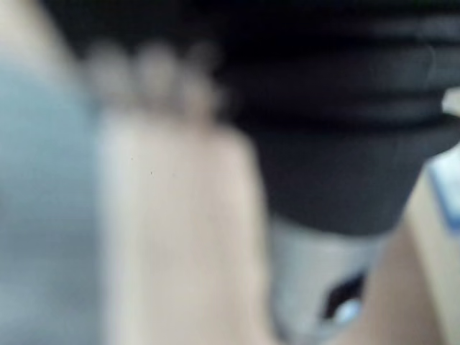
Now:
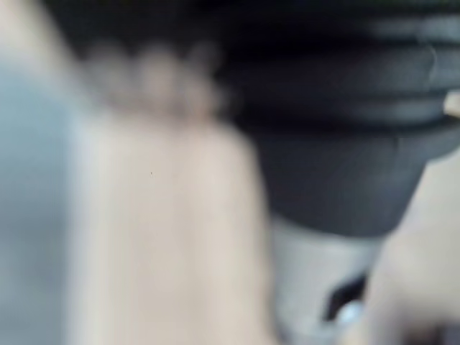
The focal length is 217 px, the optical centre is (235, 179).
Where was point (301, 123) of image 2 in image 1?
on the gripper
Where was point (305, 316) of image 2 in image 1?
moved
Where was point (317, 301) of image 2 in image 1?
moved
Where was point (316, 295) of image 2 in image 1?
moved
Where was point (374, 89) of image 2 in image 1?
on the gripper
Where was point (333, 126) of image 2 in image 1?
on the gripper
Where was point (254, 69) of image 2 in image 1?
on the gripper
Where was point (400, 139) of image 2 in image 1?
on the gripper
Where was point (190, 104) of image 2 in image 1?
moved
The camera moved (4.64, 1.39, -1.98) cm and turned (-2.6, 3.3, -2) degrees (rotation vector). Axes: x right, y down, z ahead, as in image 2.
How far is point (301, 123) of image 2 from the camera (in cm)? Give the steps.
Match in image 1: it moves with the camera, so can't triangulate
Depth ≈ 6.3 cm
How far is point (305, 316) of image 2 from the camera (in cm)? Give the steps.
Match in image 1: it moved, so can't triangulate
Depth ≈ 9.8 cm
